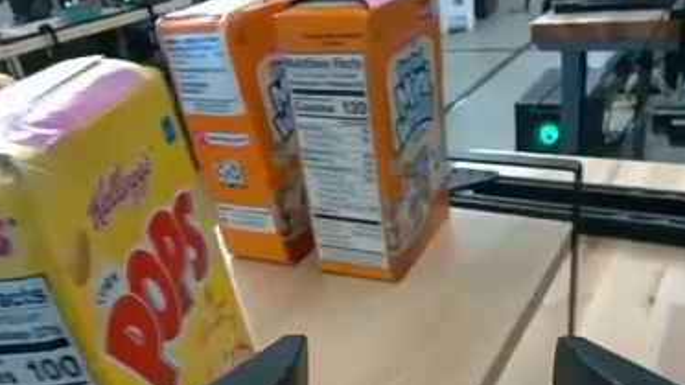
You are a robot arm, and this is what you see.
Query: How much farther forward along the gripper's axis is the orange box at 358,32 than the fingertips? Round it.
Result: Close to 14 cm.
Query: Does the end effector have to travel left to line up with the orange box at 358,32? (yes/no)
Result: yes
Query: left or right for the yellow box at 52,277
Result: That's left.
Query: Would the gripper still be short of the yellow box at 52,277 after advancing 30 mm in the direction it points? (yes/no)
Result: no
